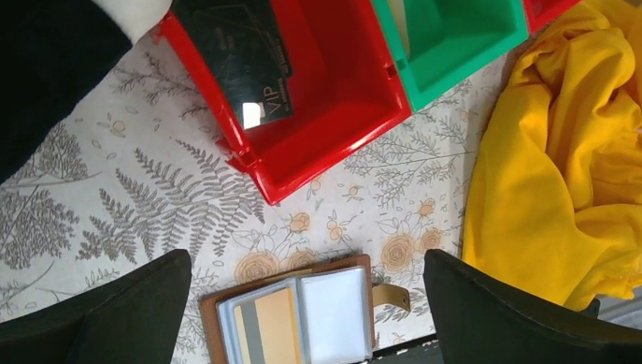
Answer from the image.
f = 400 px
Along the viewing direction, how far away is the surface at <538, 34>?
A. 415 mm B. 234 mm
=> A.
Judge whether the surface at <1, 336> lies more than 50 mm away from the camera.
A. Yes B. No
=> A.
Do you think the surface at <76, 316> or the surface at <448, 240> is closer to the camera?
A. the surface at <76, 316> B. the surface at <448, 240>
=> A.
